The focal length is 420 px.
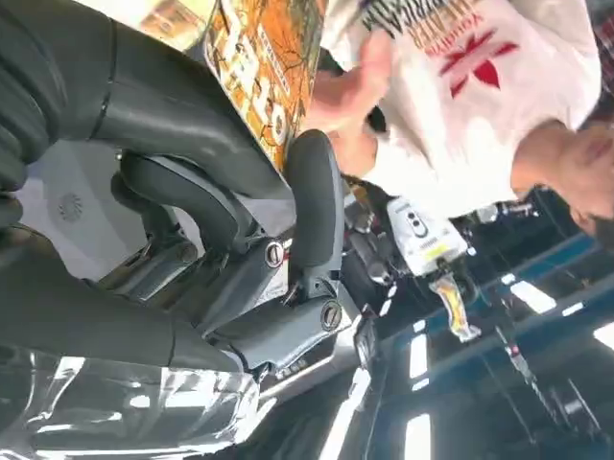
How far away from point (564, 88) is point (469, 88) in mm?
168

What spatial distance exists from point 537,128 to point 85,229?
123.1 centimetres

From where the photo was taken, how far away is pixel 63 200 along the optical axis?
1285 mm

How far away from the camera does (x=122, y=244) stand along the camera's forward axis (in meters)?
1.242

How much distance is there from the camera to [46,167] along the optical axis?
4.260 feet

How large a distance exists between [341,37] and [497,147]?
38.1cm

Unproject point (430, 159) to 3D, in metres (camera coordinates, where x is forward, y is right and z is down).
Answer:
(0.802, 0.238, -0.136)

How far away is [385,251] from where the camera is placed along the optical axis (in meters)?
2.137

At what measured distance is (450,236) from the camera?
1953mm

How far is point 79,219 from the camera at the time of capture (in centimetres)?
127.5

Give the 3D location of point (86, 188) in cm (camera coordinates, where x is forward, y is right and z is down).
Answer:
(125.9, -67.1, -12.7)

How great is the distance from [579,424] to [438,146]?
1.743 m

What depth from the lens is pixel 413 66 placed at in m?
0.779

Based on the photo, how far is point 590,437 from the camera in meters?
1.789

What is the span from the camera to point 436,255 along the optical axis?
2.004 m

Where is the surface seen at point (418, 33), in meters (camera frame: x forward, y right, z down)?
(0.777, 0.209, -0.370)
